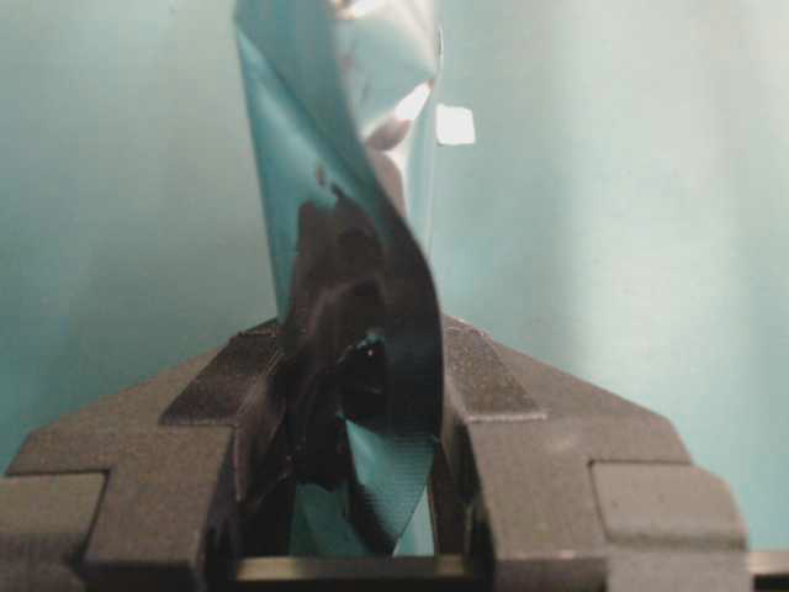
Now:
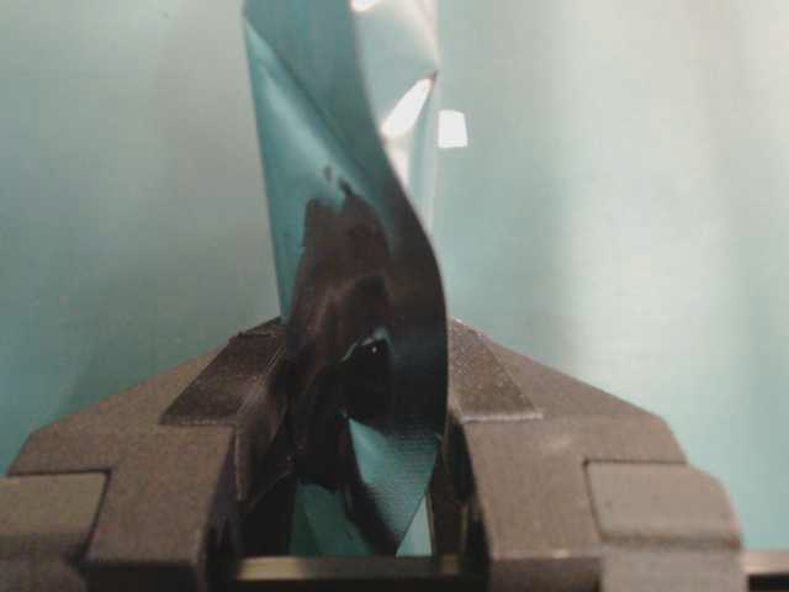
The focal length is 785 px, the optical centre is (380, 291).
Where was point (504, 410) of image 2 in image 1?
[514, 411]
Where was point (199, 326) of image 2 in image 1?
[199, 324]
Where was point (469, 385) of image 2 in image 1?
[472, 385]
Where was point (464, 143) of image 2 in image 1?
[472, 140]
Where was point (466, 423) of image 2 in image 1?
[470, 423]
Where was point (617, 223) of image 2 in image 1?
[622, 222]
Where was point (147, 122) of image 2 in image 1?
[147, 118]
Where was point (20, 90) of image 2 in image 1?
[18, 84]
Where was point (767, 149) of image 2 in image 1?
[774, 148]
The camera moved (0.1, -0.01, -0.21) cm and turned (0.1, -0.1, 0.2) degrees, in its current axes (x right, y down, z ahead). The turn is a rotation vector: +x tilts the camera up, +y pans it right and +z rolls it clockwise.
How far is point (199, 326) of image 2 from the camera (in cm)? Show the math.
Same point in image 1: (199, 324)
Lens distortion: small
Without the rotation = (199, 324) rotated by (-0.1, 0.1, -0.2) degrees = (201, 326)
Disparity in x = 201 − 199 = 2 px, too small to triangulate
Depth ≈ 16.3 cm
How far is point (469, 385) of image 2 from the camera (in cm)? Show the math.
Same point in image 1: (472, 385)
Lens distortion: small
Without the rotation = (472, 385) rotated by (-0.1, 0.1, -0.2) degrees = (474, 386)
Disparity in x = 474 − 469 = 5 px, too small to triangulate
Depth ≈ 11.0 cm
